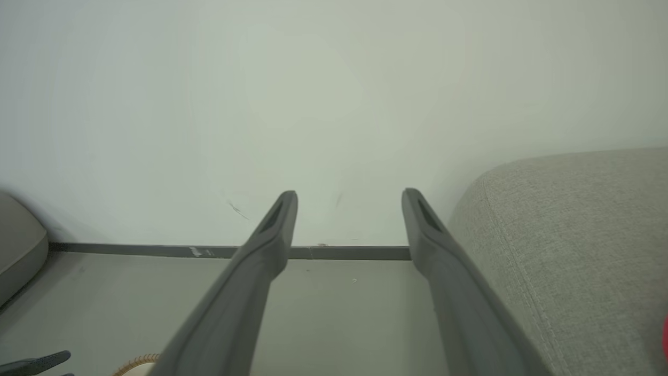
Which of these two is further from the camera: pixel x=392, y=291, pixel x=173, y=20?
Pixel x=392, y=291.
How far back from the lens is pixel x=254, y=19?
Approximately 374 mm.
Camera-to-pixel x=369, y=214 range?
Approximately 563 mm.
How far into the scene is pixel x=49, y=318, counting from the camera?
Approximately 665 mm.
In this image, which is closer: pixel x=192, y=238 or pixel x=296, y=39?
Pixel x=296, y=39.
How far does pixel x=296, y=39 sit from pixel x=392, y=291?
Approximately 514 mm.
